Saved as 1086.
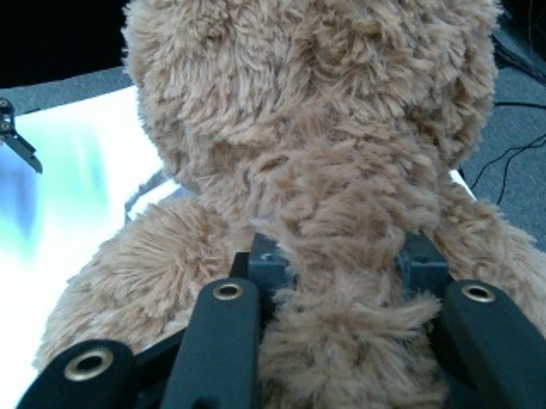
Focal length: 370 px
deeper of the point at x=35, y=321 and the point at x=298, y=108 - The point at x=35, y=321
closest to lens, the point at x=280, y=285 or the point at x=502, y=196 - The point at x=280, y=285
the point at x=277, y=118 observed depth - 89 millimetres
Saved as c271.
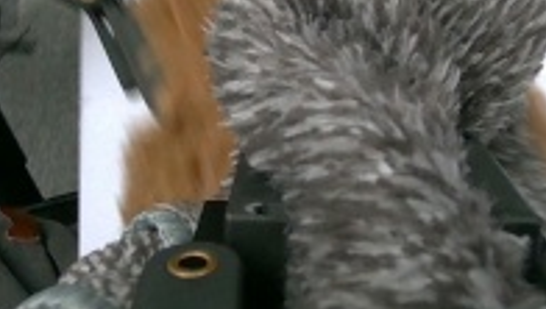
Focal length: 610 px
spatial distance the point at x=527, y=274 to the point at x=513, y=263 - 3 millimetres
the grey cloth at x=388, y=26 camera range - 88 millimetres
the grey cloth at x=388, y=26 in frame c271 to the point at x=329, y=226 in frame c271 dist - 33 millimetres
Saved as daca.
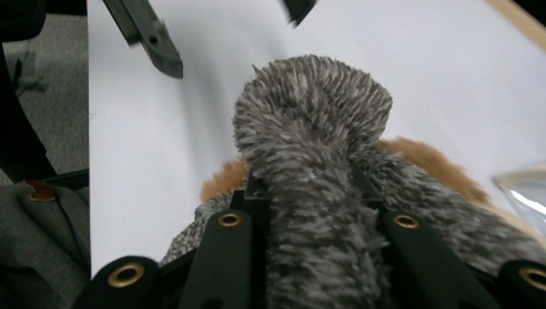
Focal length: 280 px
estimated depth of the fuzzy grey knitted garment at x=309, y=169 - 76 millimetres
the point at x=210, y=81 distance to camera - 264 millimetres
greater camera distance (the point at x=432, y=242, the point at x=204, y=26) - The point at x=204, y=26
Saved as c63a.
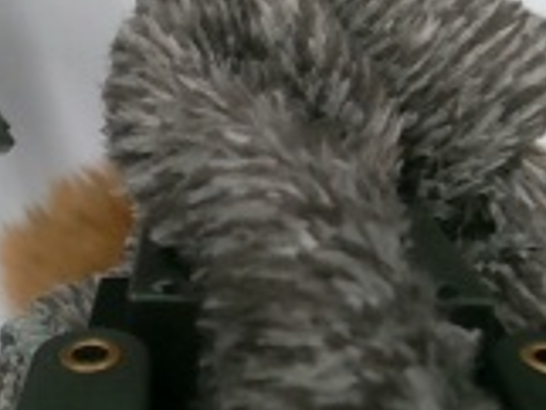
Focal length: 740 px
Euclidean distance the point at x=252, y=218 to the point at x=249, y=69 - 21 millimetres
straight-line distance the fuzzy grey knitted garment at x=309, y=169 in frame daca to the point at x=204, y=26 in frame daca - 282 millimetres
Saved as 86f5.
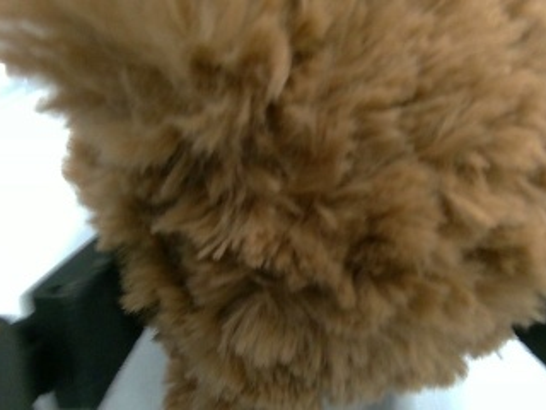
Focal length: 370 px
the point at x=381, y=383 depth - 68 millimetres
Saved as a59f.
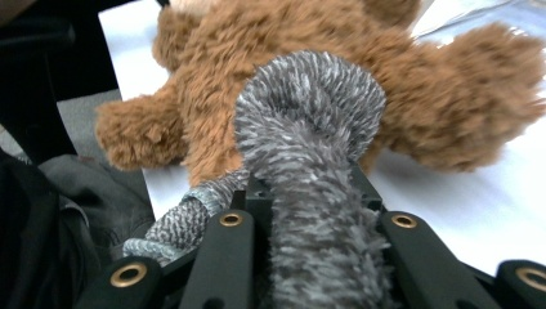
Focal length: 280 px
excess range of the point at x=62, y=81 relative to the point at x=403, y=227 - 1069 millimetres
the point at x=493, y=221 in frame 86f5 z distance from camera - 59 millimetres
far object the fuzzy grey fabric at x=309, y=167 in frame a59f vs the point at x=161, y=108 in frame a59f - The point at x=161, y=108 in frame a59f
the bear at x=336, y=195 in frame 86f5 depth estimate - 57 millimetres
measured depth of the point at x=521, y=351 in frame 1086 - 54 millimetres
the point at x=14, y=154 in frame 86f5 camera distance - 181 millimetres
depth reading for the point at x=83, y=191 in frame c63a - 235 millimetres
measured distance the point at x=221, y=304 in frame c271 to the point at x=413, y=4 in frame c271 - 52 millimetres
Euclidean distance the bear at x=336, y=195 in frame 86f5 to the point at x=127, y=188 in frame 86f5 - 35 millimetres
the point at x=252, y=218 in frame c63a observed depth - 79 millimetres
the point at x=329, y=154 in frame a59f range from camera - 80 millimetres
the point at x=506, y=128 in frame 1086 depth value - 1282 millimetres
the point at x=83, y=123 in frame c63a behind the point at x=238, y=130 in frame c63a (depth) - 166 millimetres
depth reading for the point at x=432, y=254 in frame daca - 59 millimetres
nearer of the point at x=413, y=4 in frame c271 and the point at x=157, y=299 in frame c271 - The point at x=157, y=299 in frame c271
